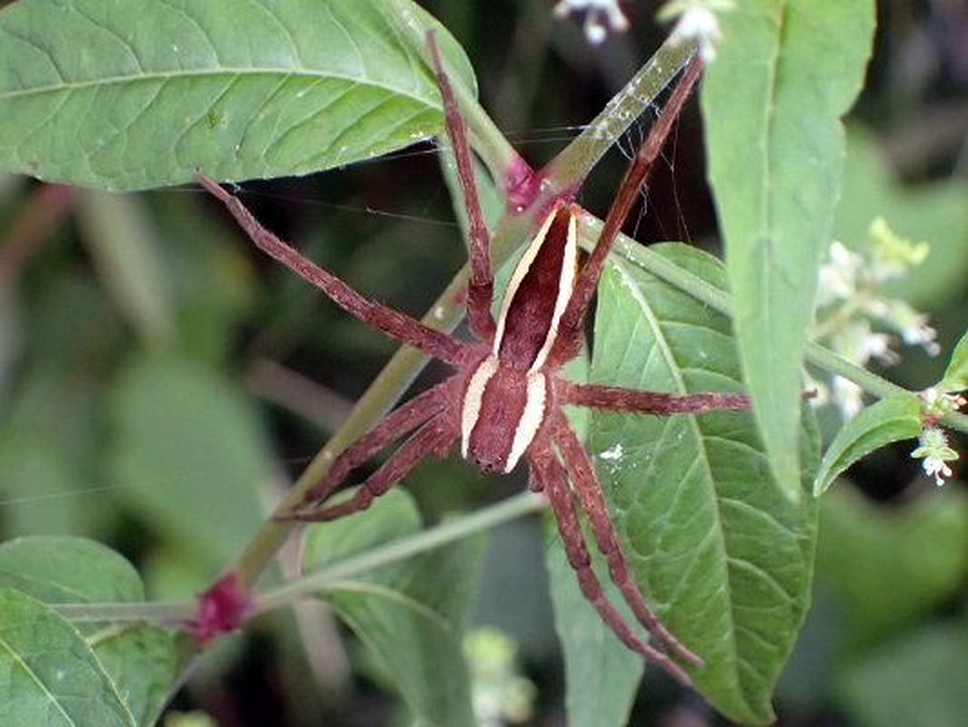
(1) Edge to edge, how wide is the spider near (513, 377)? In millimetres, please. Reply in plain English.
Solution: The spider near (513, 377) is roughly 36 millimetres across.
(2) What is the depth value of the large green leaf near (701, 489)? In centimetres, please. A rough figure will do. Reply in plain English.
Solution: In camera coordinates, the large green leaf near (701, 489) has a depth of 9 centimetres.
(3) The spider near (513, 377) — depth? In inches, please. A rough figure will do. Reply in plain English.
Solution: The distance from the camera to the spider near (513, 377) is 4 inches.
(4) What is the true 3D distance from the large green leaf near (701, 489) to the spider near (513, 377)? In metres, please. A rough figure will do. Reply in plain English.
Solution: The large green leaf near (701, 489) and the spider near (513, 377) sit about 0.02 metres from each other.
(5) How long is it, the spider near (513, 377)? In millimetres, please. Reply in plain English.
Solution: The length of the spider near (513, 377) is about 52 millimetres.
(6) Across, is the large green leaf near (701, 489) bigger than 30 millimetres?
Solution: no
